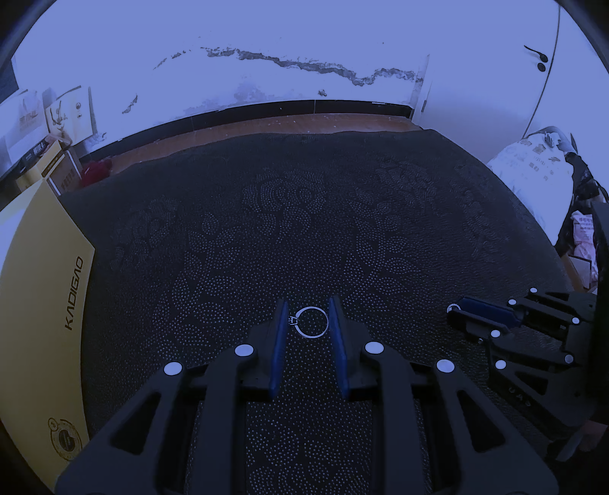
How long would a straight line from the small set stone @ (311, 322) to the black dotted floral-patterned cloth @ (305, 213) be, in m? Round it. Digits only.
0.11
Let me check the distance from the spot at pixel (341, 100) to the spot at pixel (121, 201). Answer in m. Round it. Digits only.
1.53
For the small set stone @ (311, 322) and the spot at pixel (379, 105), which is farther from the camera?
spot at pixel (379, 105)
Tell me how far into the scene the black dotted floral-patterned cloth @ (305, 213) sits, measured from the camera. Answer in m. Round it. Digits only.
0.23
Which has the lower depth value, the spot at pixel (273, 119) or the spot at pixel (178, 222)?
spot at pixel (178, 222)
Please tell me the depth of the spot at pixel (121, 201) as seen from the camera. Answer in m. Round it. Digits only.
0.23
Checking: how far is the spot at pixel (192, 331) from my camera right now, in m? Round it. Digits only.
0.15
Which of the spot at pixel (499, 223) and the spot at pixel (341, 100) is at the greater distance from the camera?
spot at pixel (341, 100)
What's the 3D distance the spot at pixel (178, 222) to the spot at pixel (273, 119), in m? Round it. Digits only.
1.34
